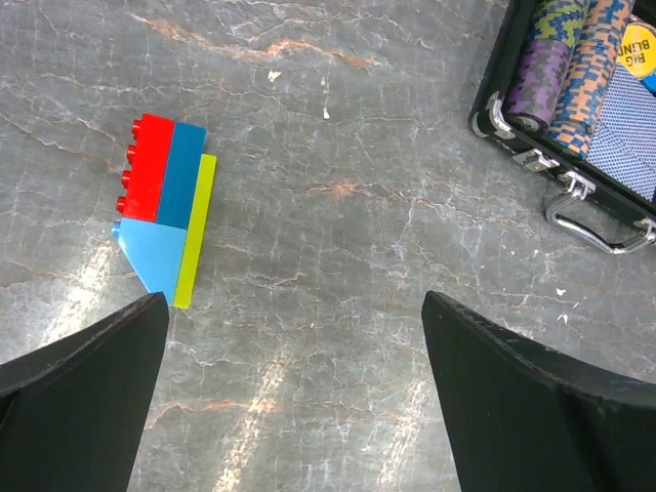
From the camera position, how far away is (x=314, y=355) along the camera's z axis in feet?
1.071

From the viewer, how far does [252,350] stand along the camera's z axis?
0.311m

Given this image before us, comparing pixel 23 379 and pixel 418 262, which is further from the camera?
pixel 418 262

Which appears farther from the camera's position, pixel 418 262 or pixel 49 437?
pixel 418 262

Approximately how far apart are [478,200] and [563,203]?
0.251 ft

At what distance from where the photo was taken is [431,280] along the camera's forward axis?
1.199 ft

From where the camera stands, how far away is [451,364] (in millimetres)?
124

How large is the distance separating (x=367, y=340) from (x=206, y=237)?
14.4 centimetres

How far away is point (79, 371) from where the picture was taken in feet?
0.283

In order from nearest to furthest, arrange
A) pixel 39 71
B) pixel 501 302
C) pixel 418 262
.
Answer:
pixel 39 71, pixel 418 262, pixel 501 302

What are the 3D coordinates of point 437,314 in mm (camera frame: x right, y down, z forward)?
(33, 21, 138)

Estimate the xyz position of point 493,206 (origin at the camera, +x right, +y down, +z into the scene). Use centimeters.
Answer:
(14.1, -3.4, 38.9)

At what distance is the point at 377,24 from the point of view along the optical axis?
0.351 metres

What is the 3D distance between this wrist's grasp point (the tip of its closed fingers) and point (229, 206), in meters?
0.175

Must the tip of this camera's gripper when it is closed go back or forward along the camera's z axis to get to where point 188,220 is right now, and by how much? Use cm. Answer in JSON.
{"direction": "forward", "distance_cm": 11.7}

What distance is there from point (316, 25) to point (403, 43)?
7.4 cm

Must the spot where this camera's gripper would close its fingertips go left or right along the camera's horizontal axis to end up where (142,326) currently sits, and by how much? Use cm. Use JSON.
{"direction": "left", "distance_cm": 4.1}

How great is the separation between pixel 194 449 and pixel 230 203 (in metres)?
0.170

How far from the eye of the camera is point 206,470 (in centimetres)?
29.8

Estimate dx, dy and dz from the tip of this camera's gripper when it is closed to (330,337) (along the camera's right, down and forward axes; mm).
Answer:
(13, 49, 183)

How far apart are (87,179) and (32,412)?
0.239 metres

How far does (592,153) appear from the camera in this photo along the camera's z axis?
39.0cm

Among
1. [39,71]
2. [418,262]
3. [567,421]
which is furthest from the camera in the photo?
[418,262]

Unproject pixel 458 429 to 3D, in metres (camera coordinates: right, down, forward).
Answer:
(0.035, 0.049, 0.120)

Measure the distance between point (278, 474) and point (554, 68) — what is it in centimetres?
37.3

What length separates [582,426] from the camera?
69mm
